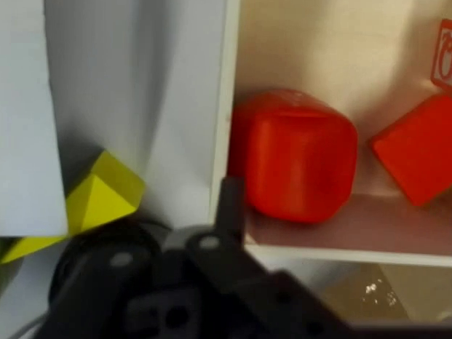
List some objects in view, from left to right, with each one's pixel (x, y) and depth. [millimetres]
1. yellow block: [110, 191], 221 mm
2. red block: [295, 155], 199 mm

